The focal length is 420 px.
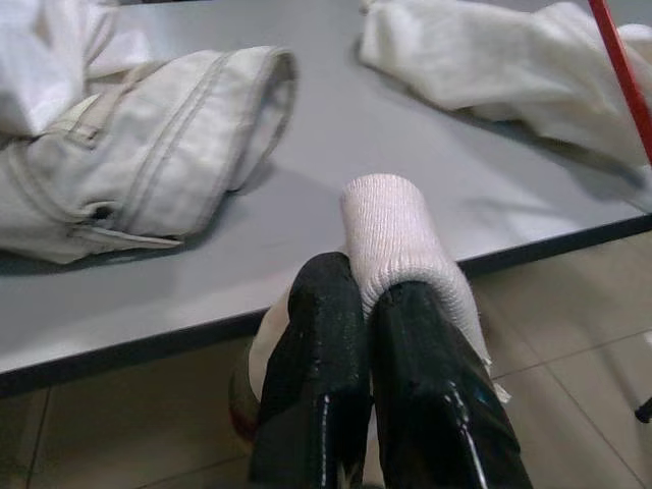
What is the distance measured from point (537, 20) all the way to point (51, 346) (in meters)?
0.362

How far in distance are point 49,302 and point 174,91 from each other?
12.0 cm

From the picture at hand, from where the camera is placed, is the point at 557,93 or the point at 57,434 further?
the point at 57,434

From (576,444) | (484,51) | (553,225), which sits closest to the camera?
(553,225)

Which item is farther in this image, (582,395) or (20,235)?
(582,395)

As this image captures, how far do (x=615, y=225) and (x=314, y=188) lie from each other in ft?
0.624

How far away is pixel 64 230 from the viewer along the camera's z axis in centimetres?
18.1

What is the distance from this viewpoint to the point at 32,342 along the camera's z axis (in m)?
0.180

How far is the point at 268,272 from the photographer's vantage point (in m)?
0.215

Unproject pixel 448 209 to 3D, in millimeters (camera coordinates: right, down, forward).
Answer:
(75, -22, 259)

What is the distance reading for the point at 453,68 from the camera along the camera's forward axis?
33.9cm

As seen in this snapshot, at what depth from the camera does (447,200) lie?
0.873ft

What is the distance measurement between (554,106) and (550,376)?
2.856ft

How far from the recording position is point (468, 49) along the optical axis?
13.11 inches

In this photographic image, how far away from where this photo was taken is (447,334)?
6.4 cm

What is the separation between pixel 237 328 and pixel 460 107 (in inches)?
10.15

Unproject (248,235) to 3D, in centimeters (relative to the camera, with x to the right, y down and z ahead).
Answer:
(-4.6, -0.5, 23.5)

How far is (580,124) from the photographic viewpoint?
0.271 m

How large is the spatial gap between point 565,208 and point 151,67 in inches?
10.20

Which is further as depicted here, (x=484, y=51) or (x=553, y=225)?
(x=484, y=51)

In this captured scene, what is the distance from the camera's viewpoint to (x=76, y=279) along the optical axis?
8.10 inches

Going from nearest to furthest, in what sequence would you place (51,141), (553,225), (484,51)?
(51,141)
(553,225)
(484,51)

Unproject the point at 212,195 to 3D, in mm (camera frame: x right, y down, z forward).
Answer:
(-57, -24, 203)
